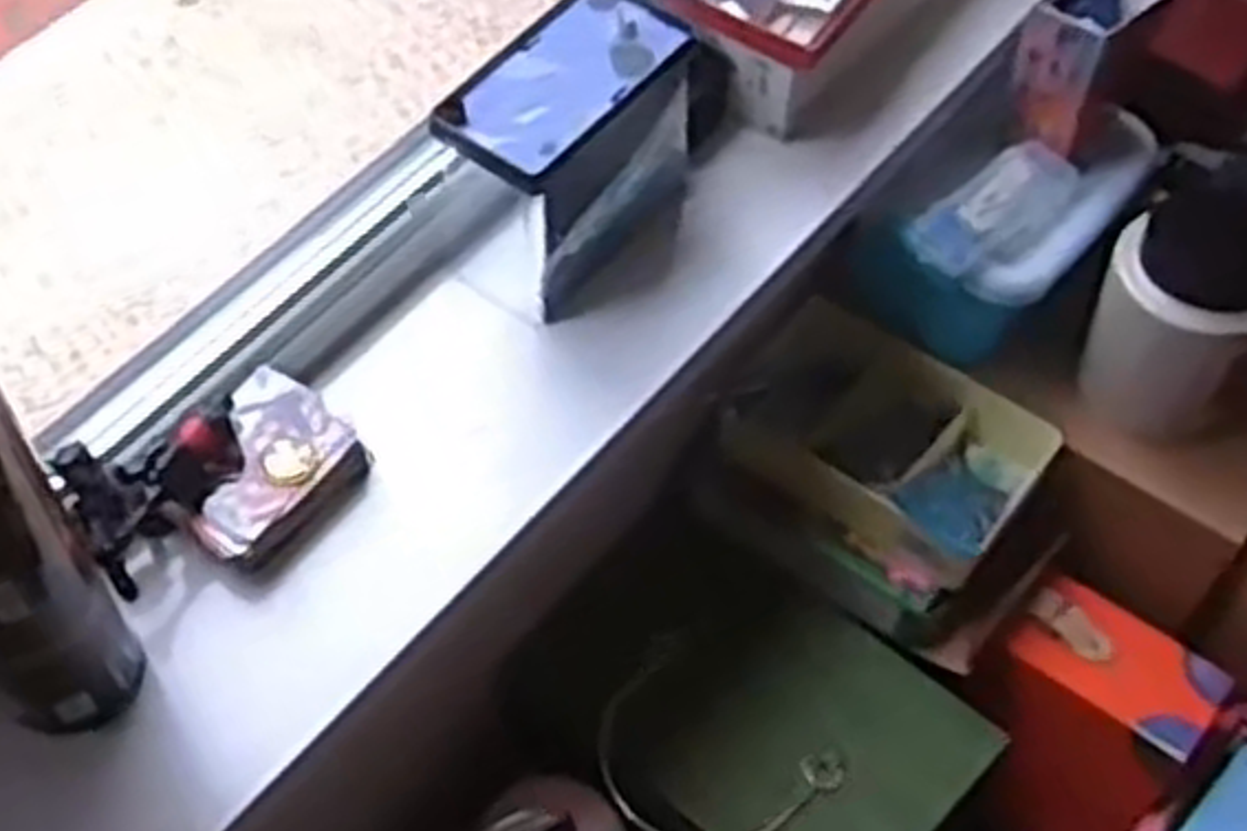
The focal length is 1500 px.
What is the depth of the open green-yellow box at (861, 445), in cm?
100.1
